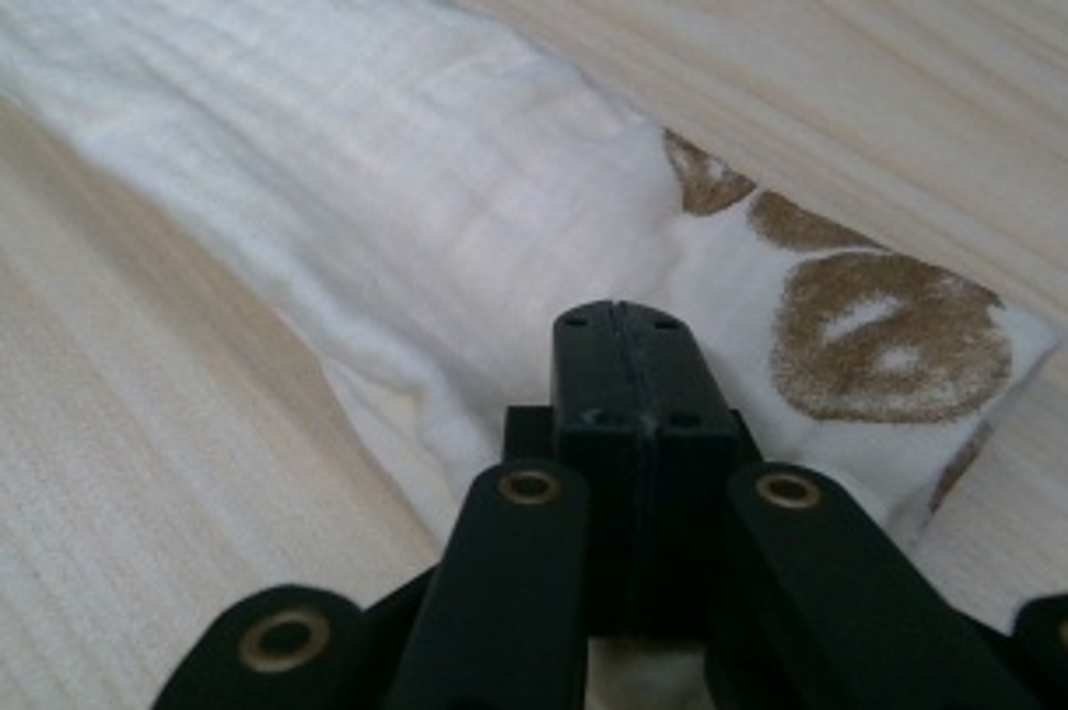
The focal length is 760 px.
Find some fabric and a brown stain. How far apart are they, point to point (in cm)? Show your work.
Fabric: pixel (397, 162), depth ~ 11.8 cm
Brown stain: pixel (912, 365), depth ~ 8.8 cm
Difference across the image ~ 7.2 cm
Depth difference = 11.8 - 8.8 = 3.0 cm
Straight-line distance = sqrt(difference across the image**2 + depth difference**2) = sqrt(7.2**2 + 3.0**2) = 7.8 cm
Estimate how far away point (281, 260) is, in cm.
10.8
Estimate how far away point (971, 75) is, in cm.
13.9
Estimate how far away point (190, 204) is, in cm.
11.7
